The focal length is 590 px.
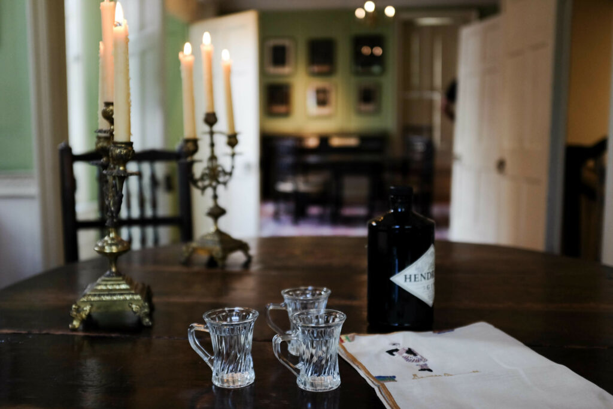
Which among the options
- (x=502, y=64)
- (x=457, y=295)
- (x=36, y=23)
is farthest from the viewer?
(x=502, y=64)

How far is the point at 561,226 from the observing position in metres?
3.48

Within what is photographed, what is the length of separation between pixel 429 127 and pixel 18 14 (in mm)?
7181

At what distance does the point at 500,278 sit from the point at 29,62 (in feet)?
7.33

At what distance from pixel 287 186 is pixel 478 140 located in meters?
2.67

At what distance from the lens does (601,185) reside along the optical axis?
11.2ft

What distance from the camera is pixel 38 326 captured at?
1.05m

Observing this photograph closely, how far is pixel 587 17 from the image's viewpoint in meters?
4.17

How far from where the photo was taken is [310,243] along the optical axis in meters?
1.93

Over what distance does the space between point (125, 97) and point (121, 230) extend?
338 cm

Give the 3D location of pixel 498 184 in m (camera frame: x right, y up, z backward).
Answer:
(1.39, 0.14, -4.27)

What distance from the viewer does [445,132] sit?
912 cm

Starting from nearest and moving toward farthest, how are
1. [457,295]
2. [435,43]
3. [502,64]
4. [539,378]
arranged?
[539,378]
[457,295]
[502,64]
[435,43]

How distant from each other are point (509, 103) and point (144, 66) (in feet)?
8.69

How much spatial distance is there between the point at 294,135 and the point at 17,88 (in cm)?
630

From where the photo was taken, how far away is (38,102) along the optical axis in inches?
104

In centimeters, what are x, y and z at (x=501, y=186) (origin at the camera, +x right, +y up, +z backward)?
(139, 13, -420)

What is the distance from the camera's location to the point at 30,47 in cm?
262

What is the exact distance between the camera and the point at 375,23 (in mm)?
3479

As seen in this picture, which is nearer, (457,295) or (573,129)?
(457,295)

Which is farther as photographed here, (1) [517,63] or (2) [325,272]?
(1) [517,63]

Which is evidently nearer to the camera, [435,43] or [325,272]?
[325,272]

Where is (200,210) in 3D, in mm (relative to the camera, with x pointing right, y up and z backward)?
(-923, -52, -5152)
